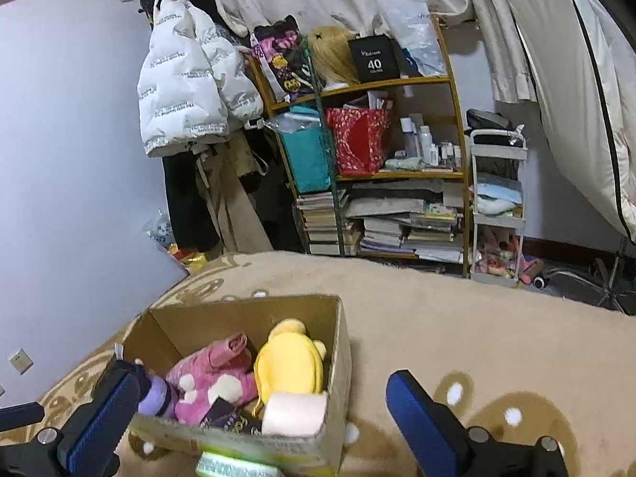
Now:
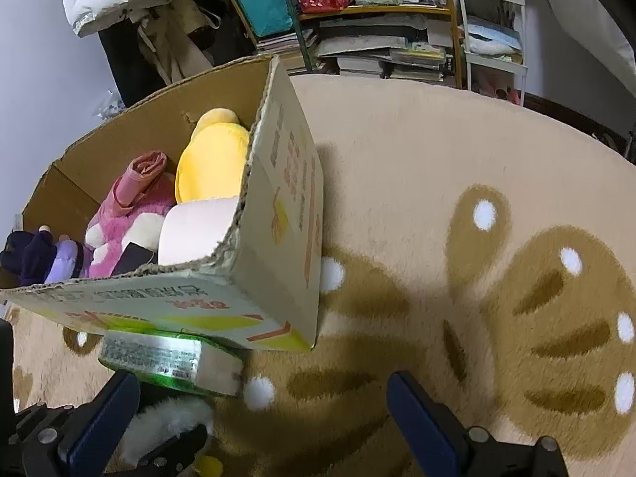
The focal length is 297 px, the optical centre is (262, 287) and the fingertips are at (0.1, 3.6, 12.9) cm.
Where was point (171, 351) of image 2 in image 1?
[255, 472]
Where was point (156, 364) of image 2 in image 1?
out of view
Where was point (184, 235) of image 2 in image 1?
[282, 414]
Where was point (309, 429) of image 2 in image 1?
out of view
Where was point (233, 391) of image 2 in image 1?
out of view
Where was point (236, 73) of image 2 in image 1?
[312, 301]
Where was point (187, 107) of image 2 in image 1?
[272, 312]
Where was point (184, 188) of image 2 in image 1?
[262, 368]
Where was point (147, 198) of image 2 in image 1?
[230, 365]
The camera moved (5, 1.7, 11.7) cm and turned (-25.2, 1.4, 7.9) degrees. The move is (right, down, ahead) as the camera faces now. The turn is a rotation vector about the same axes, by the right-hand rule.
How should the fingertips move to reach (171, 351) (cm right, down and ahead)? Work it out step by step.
In image 1: (255, 472)
Lens distortion: too large to triangulate
Depth ~ 14.3 cm
Right of the camera ~ -4.7 cm
Down from the camera ~ 3.2 cm
Offset = (right, down, depth) - fingertips = (-4.7, 3.2, 14.3) - (0.1, 3.6, 12.9) = (-4.8, -0.4, 1.4) cm
Between the fingers? maybe
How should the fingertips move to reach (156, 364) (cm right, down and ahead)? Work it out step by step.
In image 1: out of view, so can't triangulate
Depth ~ 14.3 cm
Right of the camera ~ -5.5 cm
Down from the camera ~ 4.0 cm
Offset = (right, down, depth) - fingertips = (-5.5, 4.0, 14.3) - (0.1, 3.6, 12.9) = (-5.6, 0.4, 1.4) cm
Between the fingers? no
